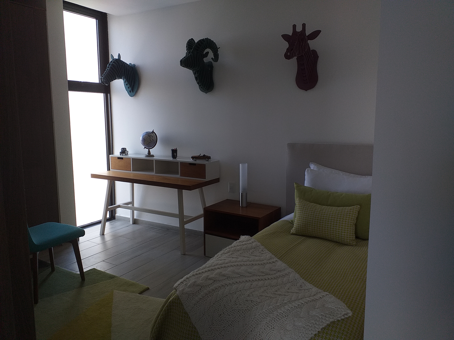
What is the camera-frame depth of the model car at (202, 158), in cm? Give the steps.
Edge pixels: (190, 157), (210, 157)
Real size across the view ≈ 22.4 cm
Apparent size = 210 - 190 = 20 px
Focal length ≈ 340 px
Depth = focal length × real size / apparent size = 340 × 22.4 / 20 = 380.8 cm
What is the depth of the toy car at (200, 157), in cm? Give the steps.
Edge pixels: (190, 157), (210, 157)
Real size across the view ≈ 22.4 cm
Apparent size = 210 - 190 = 20 px
Depth = focal length × real size / apparent size = 340 × 22.4 / 20 = 380.8 cm
